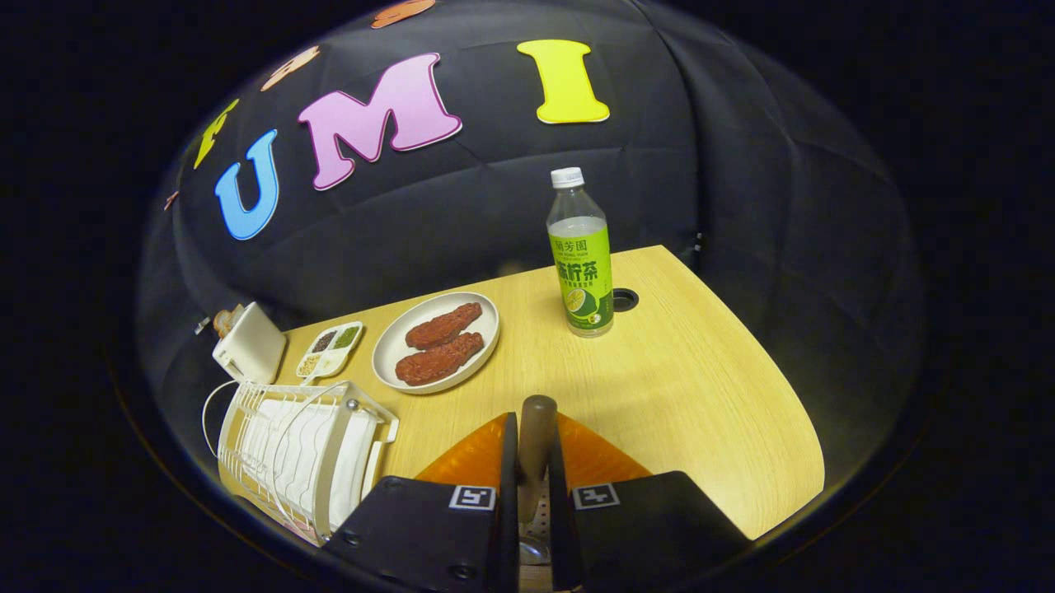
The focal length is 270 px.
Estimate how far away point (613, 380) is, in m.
0.264
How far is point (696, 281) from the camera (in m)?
0.355
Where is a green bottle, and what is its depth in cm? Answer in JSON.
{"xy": [577, 223], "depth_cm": 23.9}
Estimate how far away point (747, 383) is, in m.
0.203
